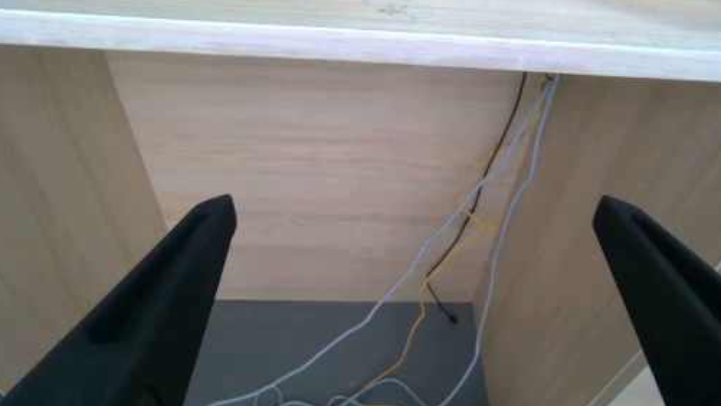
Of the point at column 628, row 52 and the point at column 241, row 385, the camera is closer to the point at column 628, row 52.
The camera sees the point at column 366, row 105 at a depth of 0.855 meters.
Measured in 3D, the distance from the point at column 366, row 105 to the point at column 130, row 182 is 0.453 meters.
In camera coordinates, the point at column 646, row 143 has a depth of 0.554 meters.
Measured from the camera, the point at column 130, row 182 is 0.889 meters away.
